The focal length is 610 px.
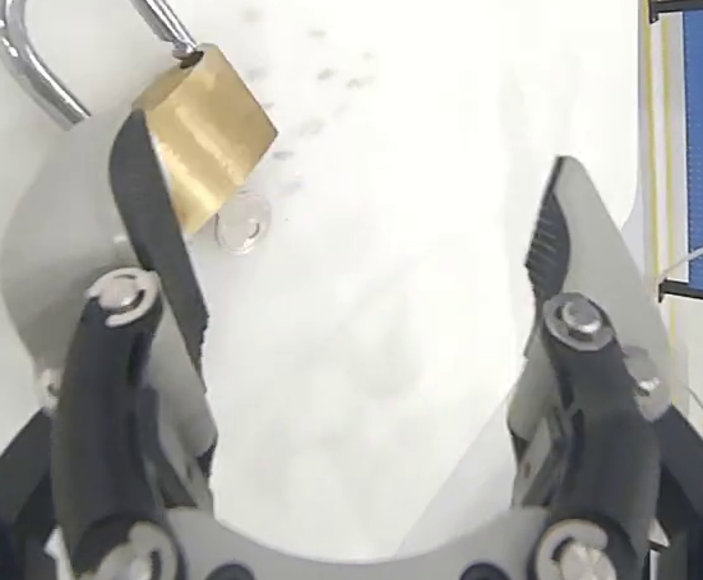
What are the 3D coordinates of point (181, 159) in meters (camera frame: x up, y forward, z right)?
(0.031, 0.145, -0.041)

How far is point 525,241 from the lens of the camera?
36.6cm

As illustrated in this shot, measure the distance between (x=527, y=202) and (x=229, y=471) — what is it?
0.233 metres

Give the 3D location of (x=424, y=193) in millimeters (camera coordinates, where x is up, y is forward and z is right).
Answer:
(42, 266, 32)

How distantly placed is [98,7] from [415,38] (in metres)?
0.136

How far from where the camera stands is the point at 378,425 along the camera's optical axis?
10.95 inches

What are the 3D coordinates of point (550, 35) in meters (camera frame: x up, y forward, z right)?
(0.151, 0.341, 0.119)

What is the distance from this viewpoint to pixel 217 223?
0.590 feet

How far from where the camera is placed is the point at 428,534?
344mm

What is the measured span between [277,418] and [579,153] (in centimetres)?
30.5

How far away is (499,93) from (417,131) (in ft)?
0.264

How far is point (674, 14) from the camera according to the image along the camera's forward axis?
2.539 m

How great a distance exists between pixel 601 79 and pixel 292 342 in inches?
13.51

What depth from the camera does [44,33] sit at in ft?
0.425

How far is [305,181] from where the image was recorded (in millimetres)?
205

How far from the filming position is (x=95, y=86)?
142 millimetres

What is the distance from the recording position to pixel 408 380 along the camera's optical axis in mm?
291
